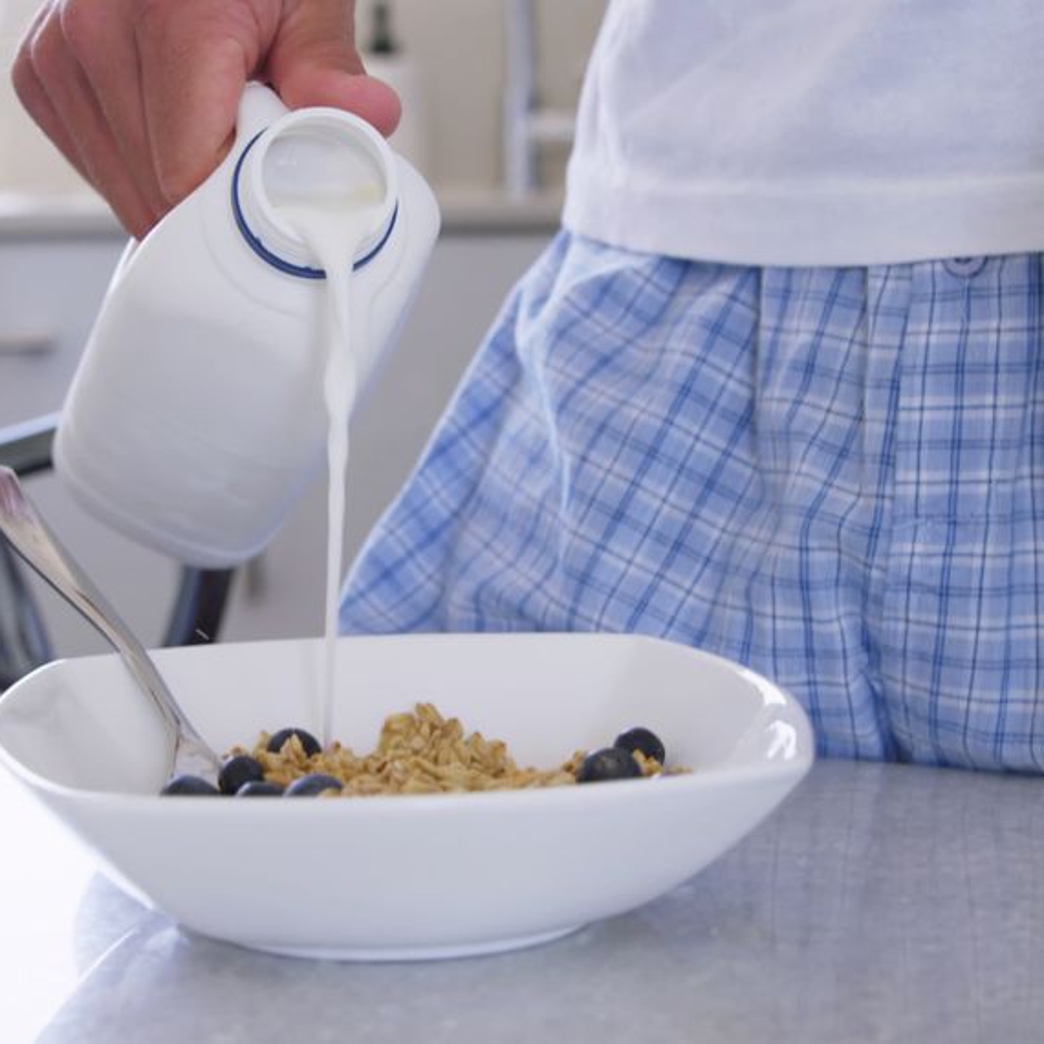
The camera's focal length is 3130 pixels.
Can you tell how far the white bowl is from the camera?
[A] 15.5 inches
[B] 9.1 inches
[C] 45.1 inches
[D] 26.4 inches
[D]
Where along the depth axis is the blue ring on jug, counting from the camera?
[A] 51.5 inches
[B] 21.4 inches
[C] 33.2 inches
[C]
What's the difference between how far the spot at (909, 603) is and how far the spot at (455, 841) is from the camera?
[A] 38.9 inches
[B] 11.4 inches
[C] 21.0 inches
[B]
